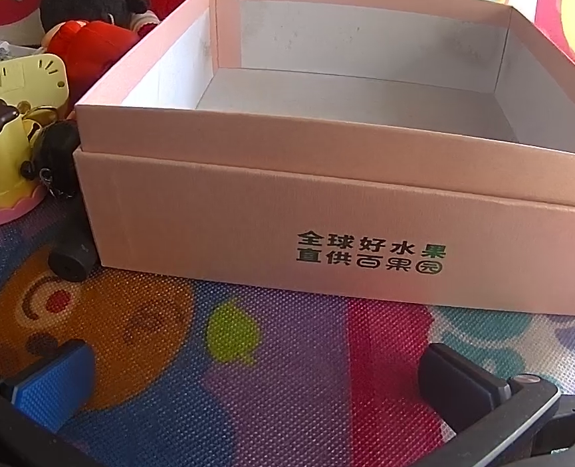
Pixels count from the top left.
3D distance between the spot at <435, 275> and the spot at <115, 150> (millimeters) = 112
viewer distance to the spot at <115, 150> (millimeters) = 147
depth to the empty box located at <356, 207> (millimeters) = 149
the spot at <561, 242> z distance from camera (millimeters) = 148
